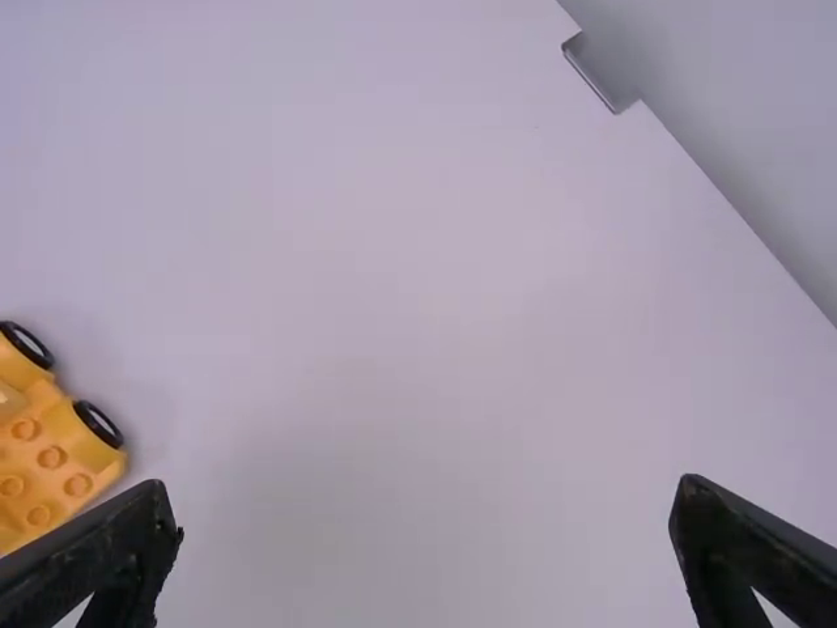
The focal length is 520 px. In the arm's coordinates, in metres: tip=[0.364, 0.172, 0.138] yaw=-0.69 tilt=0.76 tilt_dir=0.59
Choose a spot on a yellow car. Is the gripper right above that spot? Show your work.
Yellow car: pixel (62, 454)
Going straight down, the gripper lands at: (333, 478)
Error right in the picture ≈ -0.115 m
Error up in the picture ≈ 0.012 m
Picture right, in the arm's axes = (cos(yaw), sin(yaw)) = (cos(-0.69), sin(-0.69)) = (0.771, -0.637)
Picture up, in the arm's axes = (-sin(yaw), cos(yaw)) = (0.637, 0.771)
Move = error right · picture right + error up · picture up = -0.115 · (0.771, -0.637) + 0.012 · (0.637, 0.771) = (-0.081, 0.083) m
New position = tip + move = (0.364, 0.172) + (-0.081, 0.083) = (0.283, 0.255) m
Distance to move = √((-0.081)² + 0.083²) = 0.116 m
Lined up (within 0.02 m)? 0.116 ≥ 0.02, so no
